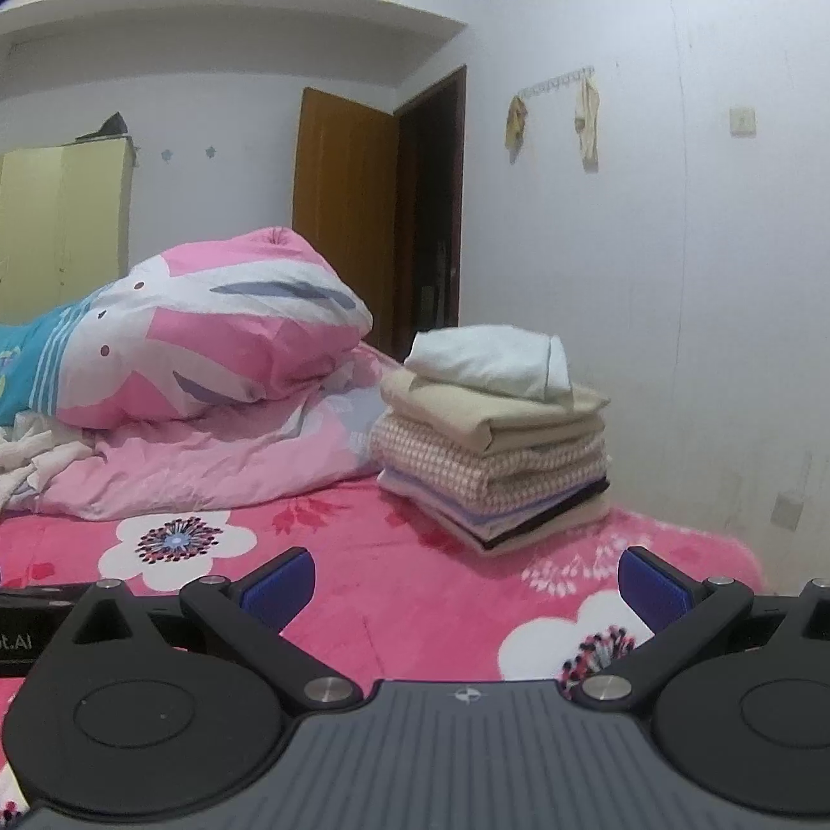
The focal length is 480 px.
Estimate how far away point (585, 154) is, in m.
1.441
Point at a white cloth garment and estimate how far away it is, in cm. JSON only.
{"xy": [513, 361], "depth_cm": 57.8}
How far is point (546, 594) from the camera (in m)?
0.508
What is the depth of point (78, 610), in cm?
6.5
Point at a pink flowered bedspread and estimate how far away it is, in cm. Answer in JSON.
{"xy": [403, 603], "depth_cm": 49.2}
